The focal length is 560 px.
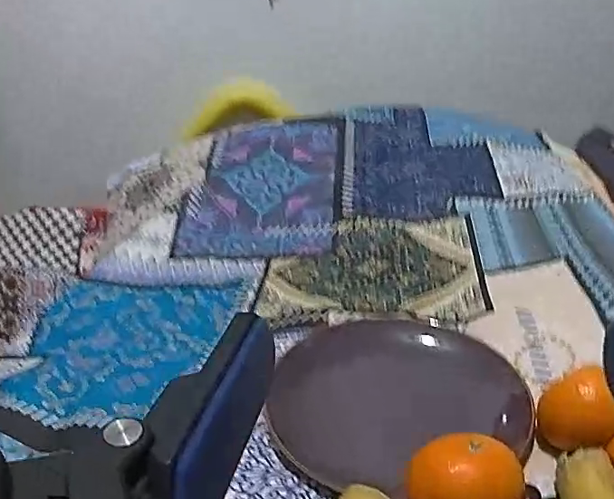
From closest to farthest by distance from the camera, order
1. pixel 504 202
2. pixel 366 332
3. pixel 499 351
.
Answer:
pixel 499 351 → pixel 366 332 → pixel 504 202

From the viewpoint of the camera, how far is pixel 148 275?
2.110ft

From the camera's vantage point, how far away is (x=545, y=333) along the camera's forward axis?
1.493 ft

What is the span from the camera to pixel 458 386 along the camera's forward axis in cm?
41.2

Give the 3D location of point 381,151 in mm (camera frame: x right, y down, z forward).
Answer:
(106, -140, 782)

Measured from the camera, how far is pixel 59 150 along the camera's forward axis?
1571 millimetres

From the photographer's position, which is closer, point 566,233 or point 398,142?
point 566,233

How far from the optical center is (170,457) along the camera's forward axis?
0.255 ft

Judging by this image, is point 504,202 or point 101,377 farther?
point 504,202

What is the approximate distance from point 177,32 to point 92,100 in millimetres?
323

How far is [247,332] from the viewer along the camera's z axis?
106 mm

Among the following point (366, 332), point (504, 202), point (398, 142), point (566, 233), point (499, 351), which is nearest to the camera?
point (499, 351)

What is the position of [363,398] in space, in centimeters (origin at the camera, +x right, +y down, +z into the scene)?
(3.9, 11.3, 41.4)

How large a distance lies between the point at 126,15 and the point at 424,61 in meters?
0.88

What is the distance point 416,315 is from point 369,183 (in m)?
0.25

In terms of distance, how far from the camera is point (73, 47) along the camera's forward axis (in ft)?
4.71

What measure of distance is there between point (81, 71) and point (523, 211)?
1326mm

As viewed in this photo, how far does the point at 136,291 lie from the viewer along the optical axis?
0.63m

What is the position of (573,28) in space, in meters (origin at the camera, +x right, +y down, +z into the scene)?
(0.817, -0.690, 1.493)

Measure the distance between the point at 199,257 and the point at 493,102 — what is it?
125.8cm

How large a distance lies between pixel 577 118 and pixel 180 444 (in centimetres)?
186.4

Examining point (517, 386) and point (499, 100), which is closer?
point (517, 386)

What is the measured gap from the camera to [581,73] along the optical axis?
1567 millimetres
